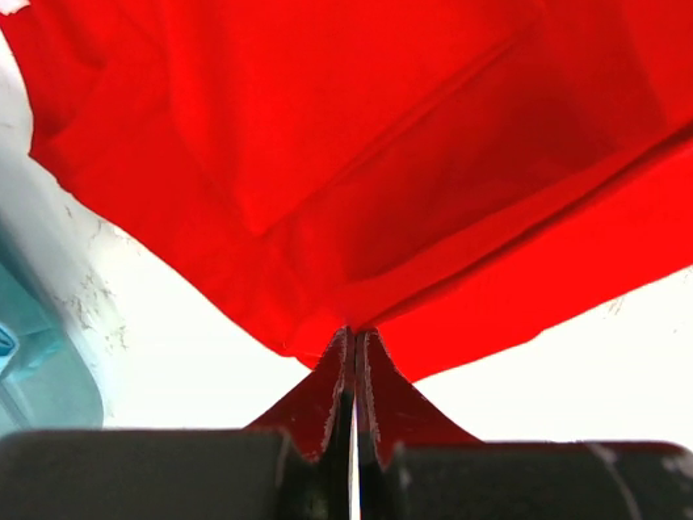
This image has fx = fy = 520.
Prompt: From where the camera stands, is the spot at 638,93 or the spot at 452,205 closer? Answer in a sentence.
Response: The spot at 638,93 sits closer.

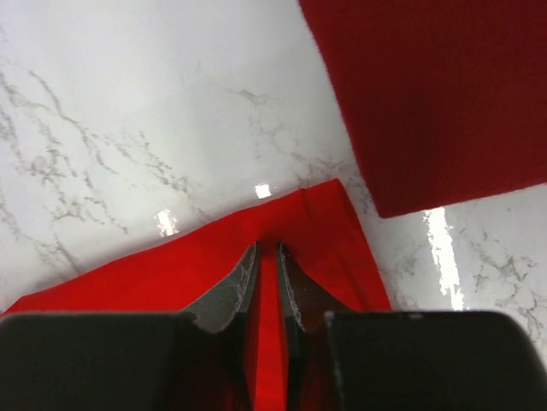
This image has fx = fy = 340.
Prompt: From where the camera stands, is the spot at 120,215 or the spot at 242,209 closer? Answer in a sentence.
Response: The spot at 242,209 sits closer.

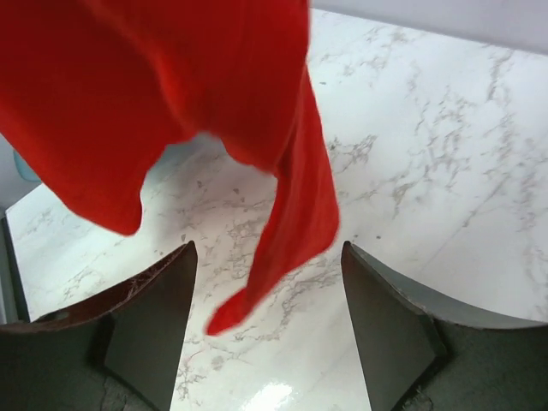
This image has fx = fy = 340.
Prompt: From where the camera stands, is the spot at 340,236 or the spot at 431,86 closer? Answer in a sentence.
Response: The spot at 340,236 sits closer.

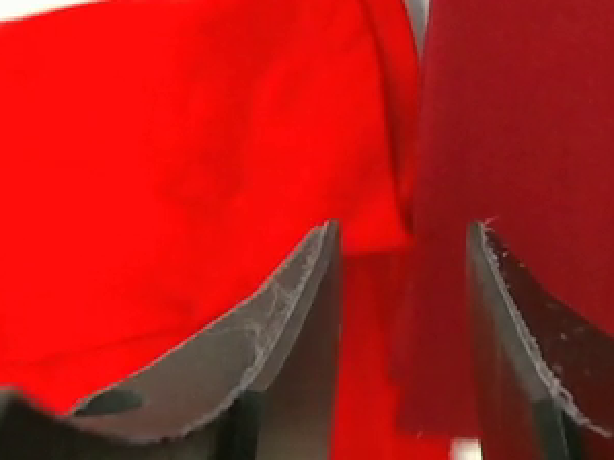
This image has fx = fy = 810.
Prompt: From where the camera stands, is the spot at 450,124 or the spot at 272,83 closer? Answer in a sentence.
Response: The spot at 450,124 sits closer.

